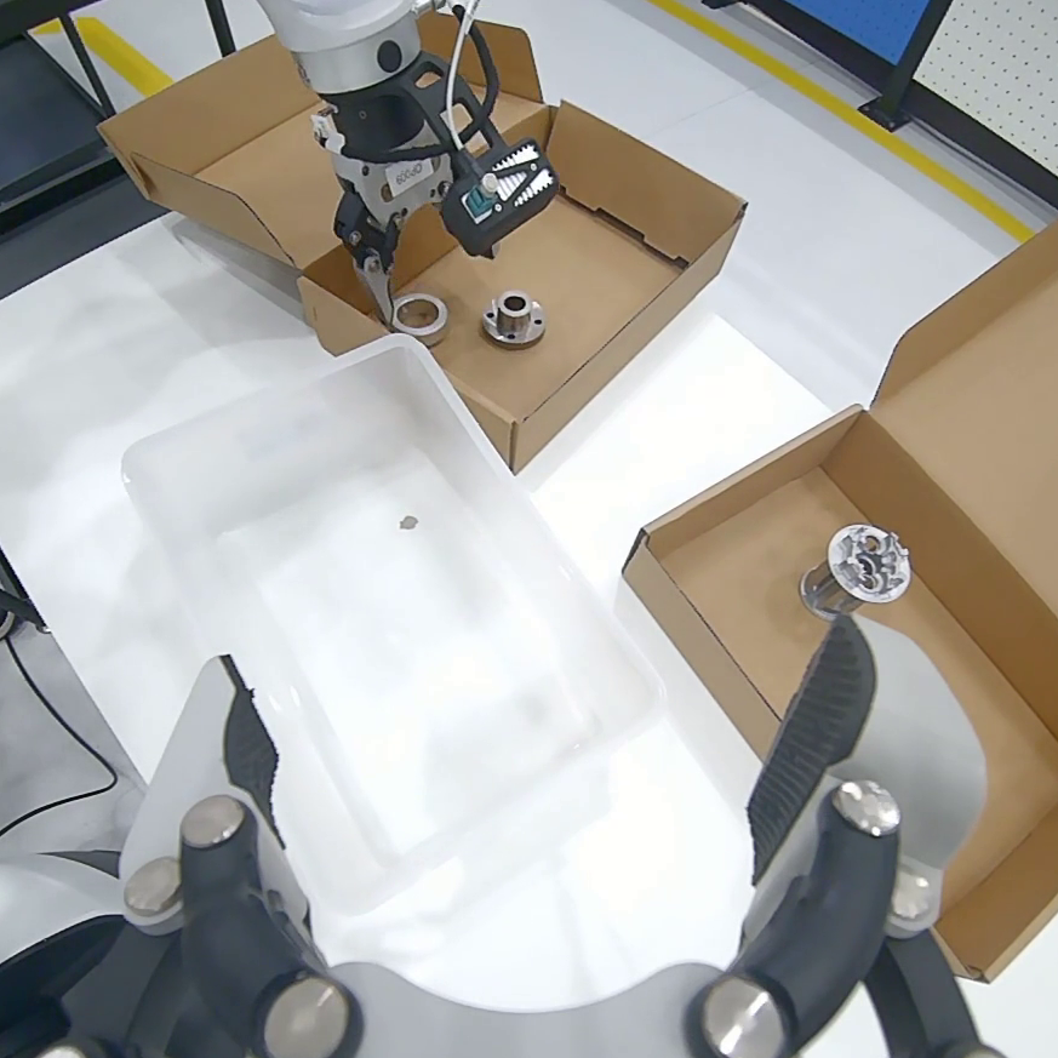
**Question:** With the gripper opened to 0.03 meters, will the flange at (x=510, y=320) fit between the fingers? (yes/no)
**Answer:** no

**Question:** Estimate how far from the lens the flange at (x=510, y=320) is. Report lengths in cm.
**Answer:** It's 48.0 centimeters away.

